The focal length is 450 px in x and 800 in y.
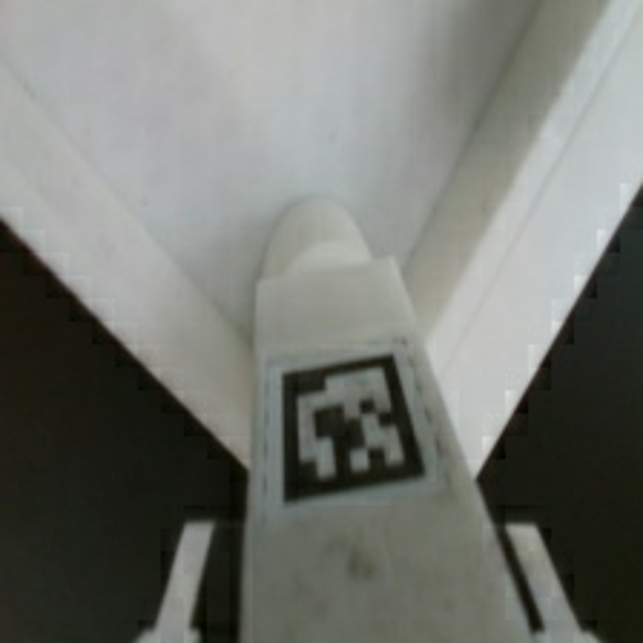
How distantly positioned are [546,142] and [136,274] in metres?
0.10

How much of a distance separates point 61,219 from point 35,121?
0.86 inches

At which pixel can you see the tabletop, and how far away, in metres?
(317,101), 0.124 metres

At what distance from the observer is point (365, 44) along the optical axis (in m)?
0.12

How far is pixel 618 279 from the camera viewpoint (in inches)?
5.96

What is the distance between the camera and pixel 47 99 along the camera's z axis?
11.3 centimetres

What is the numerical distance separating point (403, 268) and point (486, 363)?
30mm

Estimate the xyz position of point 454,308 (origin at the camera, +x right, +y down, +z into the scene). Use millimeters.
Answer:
(33, -1, 115)

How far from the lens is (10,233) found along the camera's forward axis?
0.393ft

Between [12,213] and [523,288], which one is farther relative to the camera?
[523,288]

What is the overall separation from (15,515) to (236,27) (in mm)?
106

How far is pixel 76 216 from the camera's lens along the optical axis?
4.02 inches

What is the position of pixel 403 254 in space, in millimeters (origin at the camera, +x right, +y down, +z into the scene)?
(23, -11, 137)

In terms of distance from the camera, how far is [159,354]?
0.11 m

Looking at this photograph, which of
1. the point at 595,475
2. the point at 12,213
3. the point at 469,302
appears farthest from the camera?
the point at 595,475

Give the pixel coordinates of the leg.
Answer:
(351,403)

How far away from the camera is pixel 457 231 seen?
0.399 ft

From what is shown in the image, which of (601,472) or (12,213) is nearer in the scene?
(12,213)

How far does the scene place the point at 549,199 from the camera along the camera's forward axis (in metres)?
0.11
